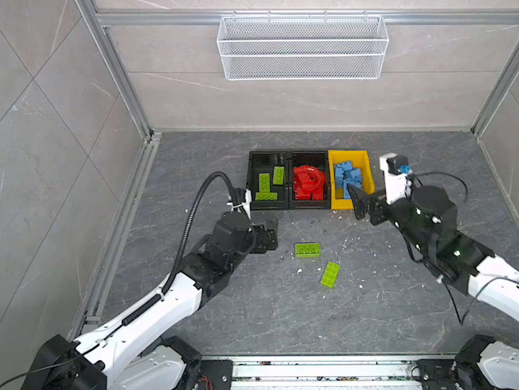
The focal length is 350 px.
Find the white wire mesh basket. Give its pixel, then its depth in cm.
(340, 54), 101.4 cm
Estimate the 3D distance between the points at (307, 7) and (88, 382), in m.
0.89
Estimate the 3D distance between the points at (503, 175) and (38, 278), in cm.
132.3
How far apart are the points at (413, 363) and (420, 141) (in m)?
0.70
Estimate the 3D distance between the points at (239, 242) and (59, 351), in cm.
29.6
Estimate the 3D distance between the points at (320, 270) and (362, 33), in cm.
64.6
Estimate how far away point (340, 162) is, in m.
1.09
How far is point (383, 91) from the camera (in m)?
1.15
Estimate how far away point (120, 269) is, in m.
0.92
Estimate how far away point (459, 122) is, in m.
1.26
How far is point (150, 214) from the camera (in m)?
1.01
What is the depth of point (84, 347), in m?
0.43
